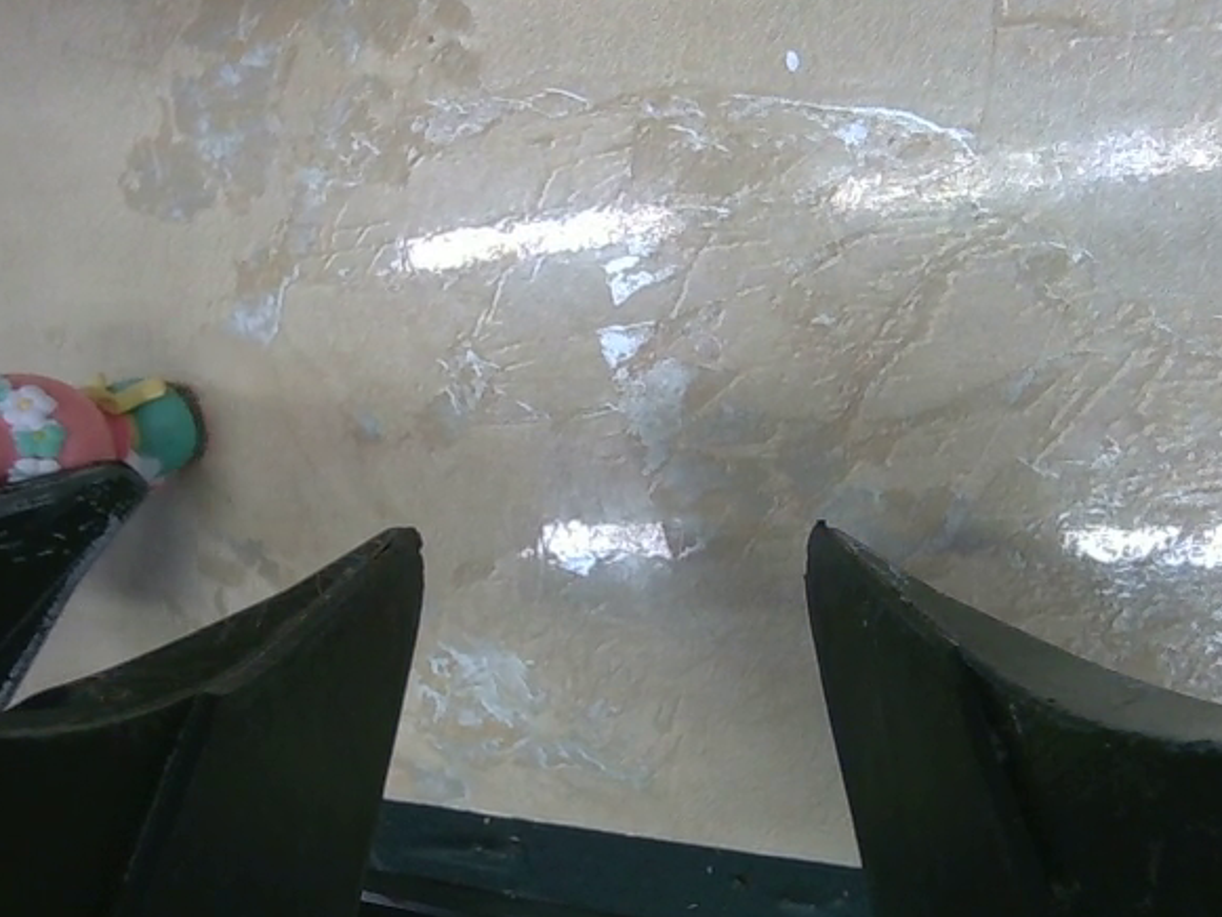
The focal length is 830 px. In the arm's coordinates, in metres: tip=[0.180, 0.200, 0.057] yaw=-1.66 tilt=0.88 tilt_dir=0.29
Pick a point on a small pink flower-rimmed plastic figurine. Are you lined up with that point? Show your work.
Small pink flower-rimmed plastic figurine: at (1, 425)
Spot straight below the gripper: (693, 511)
Error right in the image ≈ -0.148 m
Error up in the image ≈ 0.020 m
Image right, in the arm's axes = (cos(yaw), sin(yaw)) = (cos(-1.66), sin(-1.66)) = (-0.089, -0.996)
Image up, in the arm's axes = (-sin(yaw), cos(yaw)) = (0.996, -0.089)
Move = error right · image right + error up · image up = -0.148 · (-0.089, -0.996) + 0.020 · (0.996, -0.089) = (0.033, 0.146) m
New position = tip + move = (0.180, 0.200) + (0.033, 0.146) = (0.213, 0.346) m
Distance to move = √(0.033² + 0.146²) = 0.150 m
Lined up (within 0.02 m)? 0.150 ≥ 0.02, so no
